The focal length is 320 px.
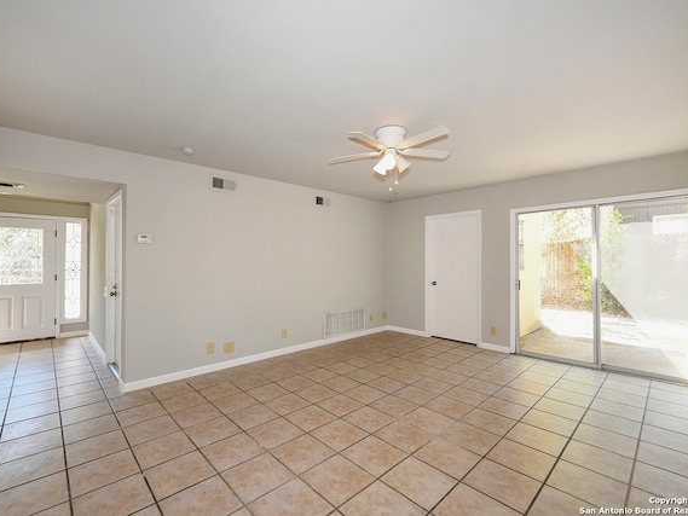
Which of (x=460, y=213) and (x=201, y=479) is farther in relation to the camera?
(x=460, y=213)

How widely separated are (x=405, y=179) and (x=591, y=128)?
212 centimetres

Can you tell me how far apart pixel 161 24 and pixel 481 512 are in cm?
308

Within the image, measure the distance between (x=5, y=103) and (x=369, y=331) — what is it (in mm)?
5415

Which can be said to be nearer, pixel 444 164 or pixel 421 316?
pixel 444 164

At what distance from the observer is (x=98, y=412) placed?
2.85 m

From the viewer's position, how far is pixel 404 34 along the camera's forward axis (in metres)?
1.71

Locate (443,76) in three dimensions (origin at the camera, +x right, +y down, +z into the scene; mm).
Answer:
(627, -1154, 2090)

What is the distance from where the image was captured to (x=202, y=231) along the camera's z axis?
389 cm

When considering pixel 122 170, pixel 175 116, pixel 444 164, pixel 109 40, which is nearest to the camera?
pixel 109 40

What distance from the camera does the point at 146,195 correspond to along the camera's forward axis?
3.49 metres

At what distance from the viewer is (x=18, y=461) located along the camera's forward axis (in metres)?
2.15

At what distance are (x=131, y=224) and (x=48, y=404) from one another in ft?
6.19

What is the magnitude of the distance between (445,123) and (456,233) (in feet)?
10.0

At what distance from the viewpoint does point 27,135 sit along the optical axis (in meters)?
2.82

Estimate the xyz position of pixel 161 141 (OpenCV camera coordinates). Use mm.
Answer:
(-1795, -1139, 3109)

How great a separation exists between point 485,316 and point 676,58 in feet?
12.5

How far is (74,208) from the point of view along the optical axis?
18.2 feet

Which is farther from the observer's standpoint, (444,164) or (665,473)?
(444,164)

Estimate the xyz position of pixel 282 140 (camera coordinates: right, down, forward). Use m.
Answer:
(-0.60, -1.14, 3.13)

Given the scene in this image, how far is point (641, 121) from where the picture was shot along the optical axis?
283cm

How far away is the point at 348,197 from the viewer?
226 inches

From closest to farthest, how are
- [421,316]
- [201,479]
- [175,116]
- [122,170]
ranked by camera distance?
[201,479], [175,116], [122,170], [421,316]
